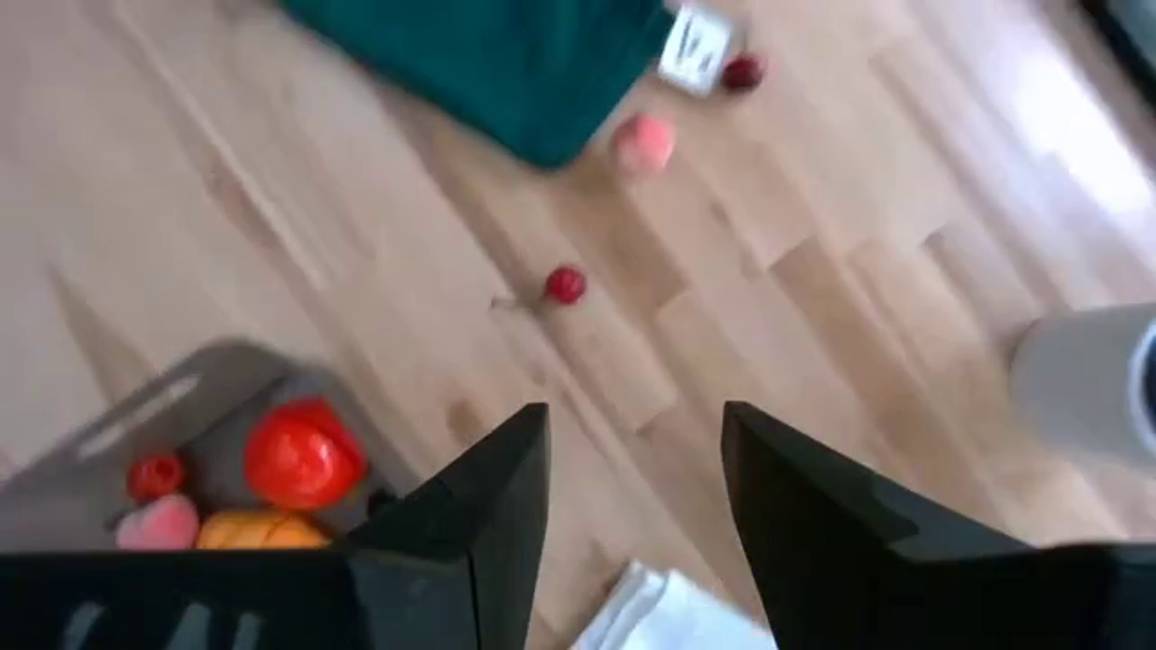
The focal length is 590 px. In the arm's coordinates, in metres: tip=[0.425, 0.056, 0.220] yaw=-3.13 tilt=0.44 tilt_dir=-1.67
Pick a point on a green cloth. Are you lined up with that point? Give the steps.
Green cloth: at (528, 64)
Going straight down, the gripper lands at: (587, 386)
Offset right in the picture ≈ -0.037 m
Offset up in the picture ≈ 0.184 m
Picture right, in the arm's axes = (cos(yaw), sin(yaw)) = (cos(-3.13), sin(-3.13)) = (-1.000, -0.012)
Picture up, in the arm's axes = (-sin(yaw), cos(yaw)) = (0.012, -1.000)
Move = offset right · picture right + offset up · picture up = -0.037 · (-1.000, -0.012) + 0.184 · (0.012, -1.000) = (0.039, -0.184) m
Goal = tip + move = (0.425, 0.056) + (0.039, -0.184) = (0.464, -0.128) m
Length of the move = √(0.039² + (-0.184)²) = 0.188 m
Lined up (within 0.02 m)? 0.188 ≥ 0.02, so no
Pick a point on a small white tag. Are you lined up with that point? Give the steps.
Small white tag: at (692, 60)
Going straight down, the gripper lands at: (587, 386)
Offset right in the picture ≈ 0.061 m
Offset up in the picture ≈ 0.196 m
Picture right, in the arm's axes = (cos(yaw), sin(yaw)) = (cos(-3.13), sin(-3.13)) = (-1.000, -0.012)
Picture up, in the arm's axes = (-sin(yaw), cos(yaw)) = (0.012, -1.000)
Move = offset right · picture right + offset up · picture up = 0.061 · (-1.000, -0.012) + 0.196 · (0.012, -1.000) = (-0.059, -0.197) m
Goal = tip + move = (0.425, 0.056) + (-0.059, -0.197) = (0.366, -0.141) m
Length of the move = √((-0.059)² + (-0.197)²) = 0.206 m
Lined up (within 0.02 m)? 0.206 ≥ 0.02, so no
